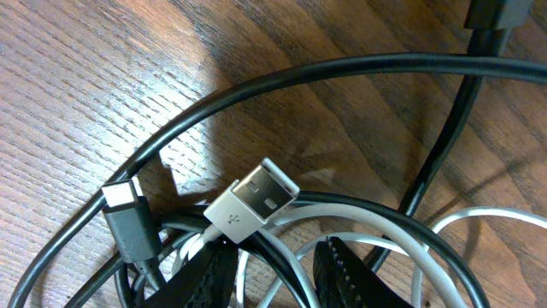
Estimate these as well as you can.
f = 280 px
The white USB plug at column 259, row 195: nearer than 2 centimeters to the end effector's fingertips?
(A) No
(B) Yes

(A) No

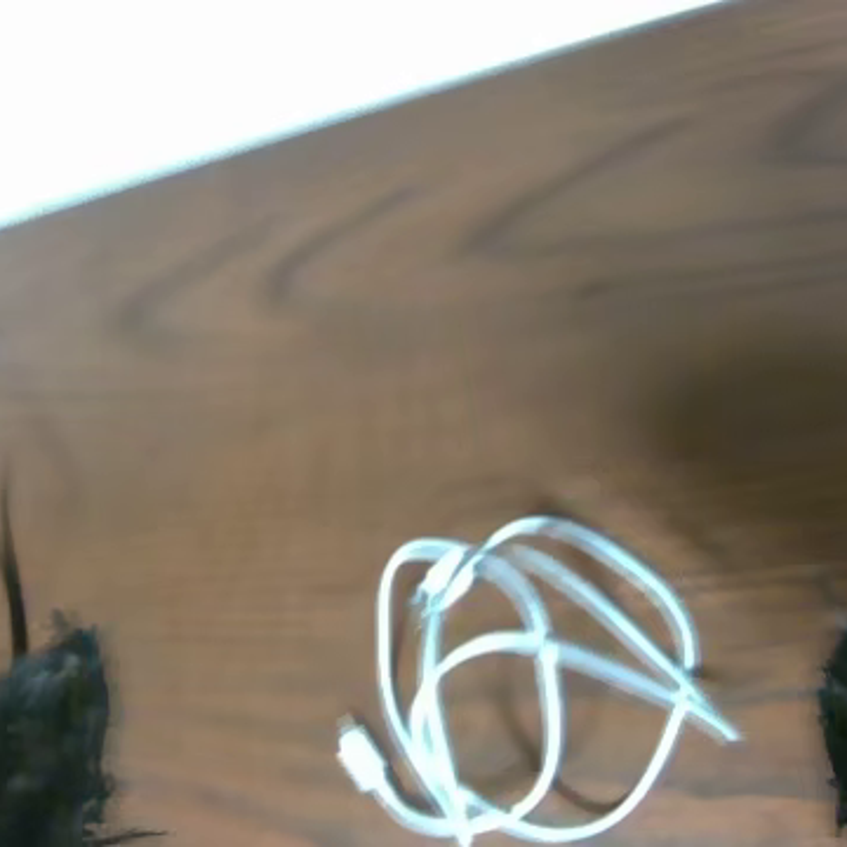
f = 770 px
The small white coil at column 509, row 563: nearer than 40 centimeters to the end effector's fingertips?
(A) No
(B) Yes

(B) Yes

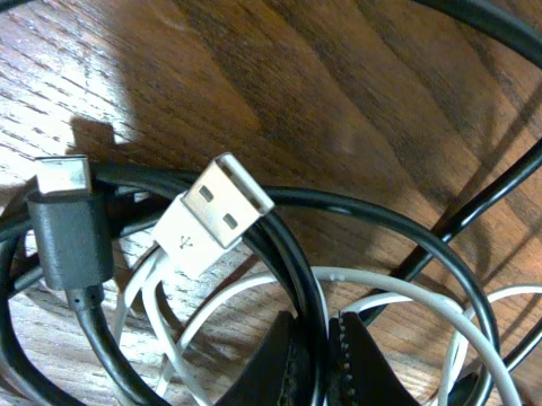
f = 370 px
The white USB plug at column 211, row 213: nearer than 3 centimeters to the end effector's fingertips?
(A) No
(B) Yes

(A) No

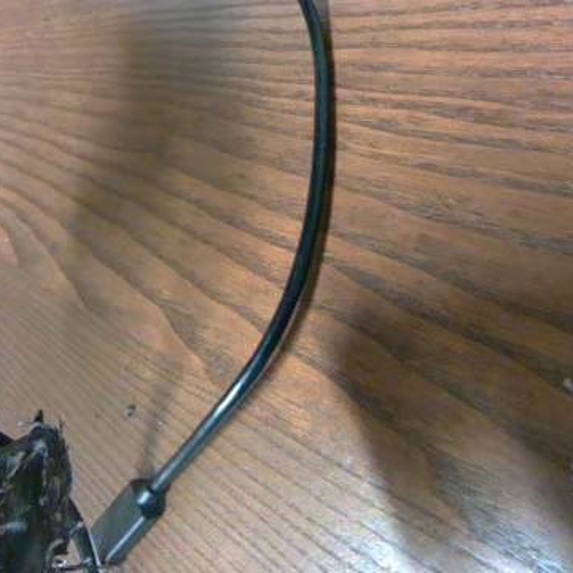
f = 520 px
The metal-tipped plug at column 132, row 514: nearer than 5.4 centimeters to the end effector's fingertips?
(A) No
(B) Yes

(A) No

